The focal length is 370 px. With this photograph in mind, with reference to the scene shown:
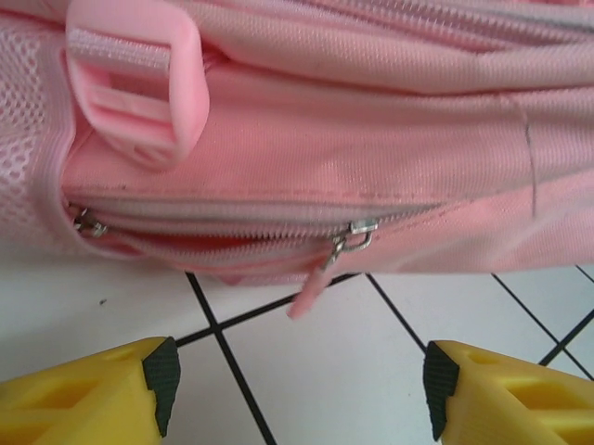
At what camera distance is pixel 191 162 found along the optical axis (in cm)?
10.3

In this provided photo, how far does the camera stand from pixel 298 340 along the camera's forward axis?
181 millimetres

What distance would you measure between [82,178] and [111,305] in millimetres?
83

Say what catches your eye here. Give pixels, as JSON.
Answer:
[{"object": "rounded moulded plastic buckle", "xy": [139, 83]}, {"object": "mesh side panel", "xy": [28, 139]}, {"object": "zipper slider", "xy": [357, 234]}]

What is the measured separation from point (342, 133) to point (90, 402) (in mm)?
87

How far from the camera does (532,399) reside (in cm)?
7.4

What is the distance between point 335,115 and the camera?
0.348 feet

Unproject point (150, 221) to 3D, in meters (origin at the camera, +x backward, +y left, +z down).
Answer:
(-0.107, 0.042, -0.001)

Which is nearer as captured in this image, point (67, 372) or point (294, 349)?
point (67, 372)

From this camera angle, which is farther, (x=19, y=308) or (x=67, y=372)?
(x=19, y=308)

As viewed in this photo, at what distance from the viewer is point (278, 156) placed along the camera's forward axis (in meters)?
0.103

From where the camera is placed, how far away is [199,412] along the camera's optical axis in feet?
0.481

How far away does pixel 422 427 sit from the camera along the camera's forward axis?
17.1 centimetres

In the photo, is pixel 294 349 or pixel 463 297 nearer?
pixel 294 349

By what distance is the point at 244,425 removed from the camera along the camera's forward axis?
0.148 metres

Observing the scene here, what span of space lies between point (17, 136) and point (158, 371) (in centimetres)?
7.4

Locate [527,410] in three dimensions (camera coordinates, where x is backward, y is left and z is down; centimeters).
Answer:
(-6.1, -3.9, 3.1)
